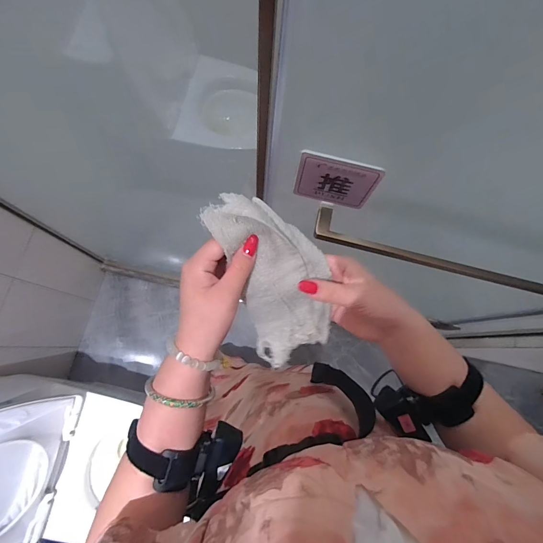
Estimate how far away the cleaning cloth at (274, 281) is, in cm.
33.5
